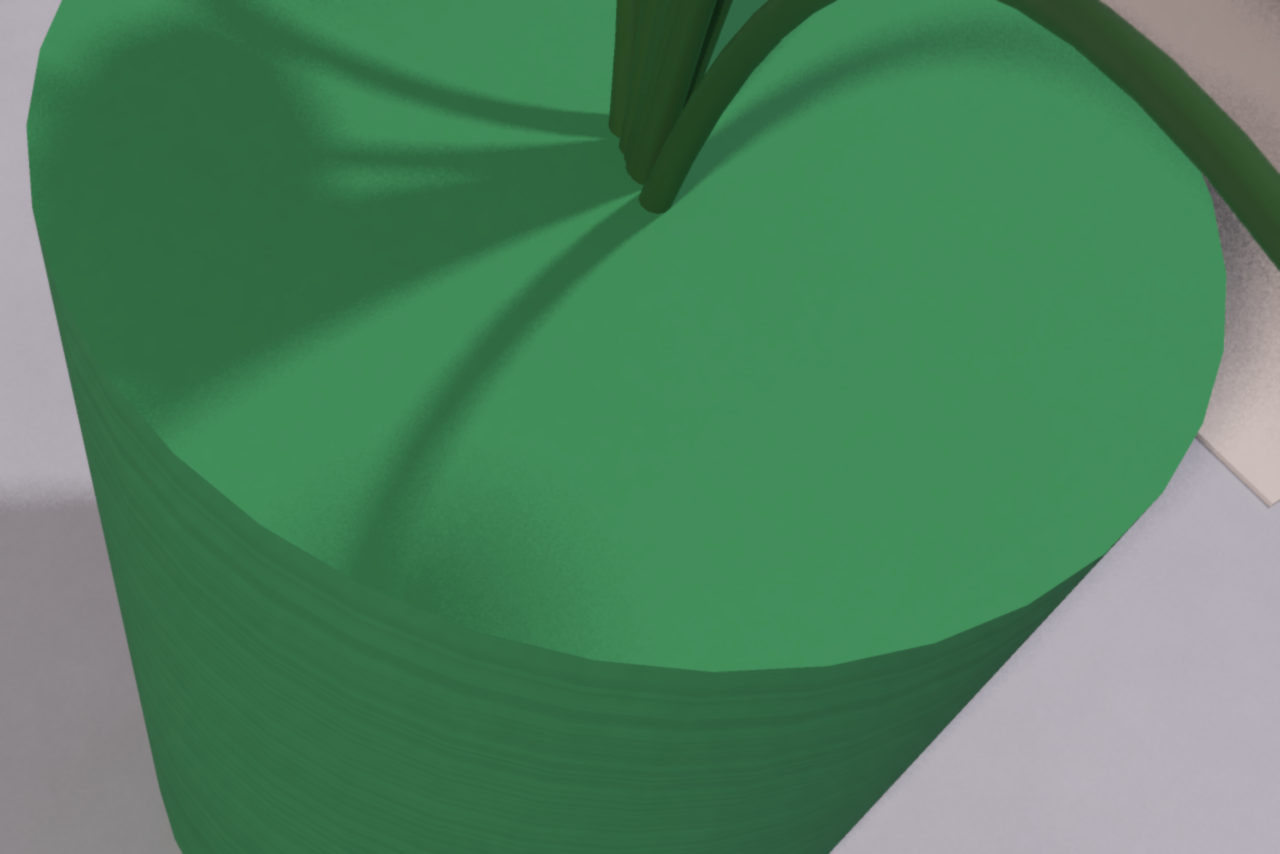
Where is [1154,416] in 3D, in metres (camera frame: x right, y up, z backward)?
(0.059, 0.001, -0.323)

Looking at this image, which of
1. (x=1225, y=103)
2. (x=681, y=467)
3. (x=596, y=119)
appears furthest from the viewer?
(x=1225, y=103)

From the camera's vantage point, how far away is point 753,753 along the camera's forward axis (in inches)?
12.27

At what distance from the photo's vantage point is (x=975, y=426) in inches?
12.48

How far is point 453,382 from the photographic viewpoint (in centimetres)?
30.6

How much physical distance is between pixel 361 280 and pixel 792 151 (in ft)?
0.191

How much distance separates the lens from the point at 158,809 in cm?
41.4

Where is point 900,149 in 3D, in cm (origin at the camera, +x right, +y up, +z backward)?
(3.2, 3.4, -34.3)

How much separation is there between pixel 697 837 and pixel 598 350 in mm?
62

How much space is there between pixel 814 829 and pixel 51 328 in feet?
0.586

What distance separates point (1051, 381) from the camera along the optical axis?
323 mm

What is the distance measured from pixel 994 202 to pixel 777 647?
0.245 feet

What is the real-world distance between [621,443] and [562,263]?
0.026 meters

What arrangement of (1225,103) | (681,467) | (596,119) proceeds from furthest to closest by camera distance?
(1225,103), (596,119), (681,467)

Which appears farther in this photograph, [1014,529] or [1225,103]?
[1225,103]

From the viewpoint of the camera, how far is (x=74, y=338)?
1.008 ft

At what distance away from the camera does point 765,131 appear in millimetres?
340

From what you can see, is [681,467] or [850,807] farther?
[850,807]

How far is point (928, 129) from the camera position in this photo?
346 millimetres

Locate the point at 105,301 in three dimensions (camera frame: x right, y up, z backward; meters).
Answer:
(-0.058, 0.014, -0.304)

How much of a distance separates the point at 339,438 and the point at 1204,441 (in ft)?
0.785

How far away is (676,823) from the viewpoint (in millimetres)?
328
